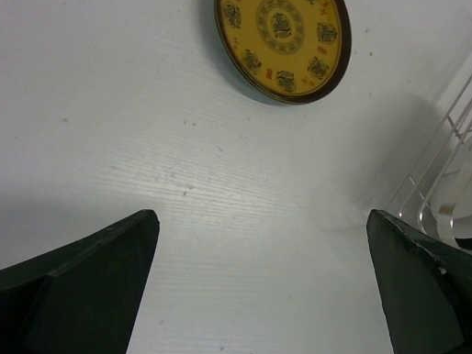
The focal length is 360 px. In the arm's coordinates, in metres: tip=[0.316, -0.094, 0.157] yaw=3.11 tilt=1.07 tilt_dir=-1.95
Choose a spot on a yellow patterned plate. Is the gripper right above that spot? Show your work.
Yellow patterned plate: pixel (283, 26)
Where the gripper would land: (161, 214)
Error right in the image ≈ 0.103 m
Error up in the image ≈ 0.173 m
Image right, in the arm's axes = (cos(yaw), sin(yaw)) = (cos(3.11), sin(3.11)) = (-1.000, 0.032)
Image up, in the arm's axes = (-sin(yaw), cos(yaw)) = (-0.032, -1.000)
Move = error right * image right + error up * image up = 0.103 * (-1.000, 0.032) + 0.173 * (-0.032, -1.000) = (-0.109, -0.170) m
New position = tip + move = (0.316, -0.094) + (-0.109, -0.170) = (0.207, -0.264) m
Length of the move = sqrt((-0.109)^2 + (-0.170)^2) = 0.202 m
Lined up (within 0.02 m)? 0.202 >= 0.02, so no
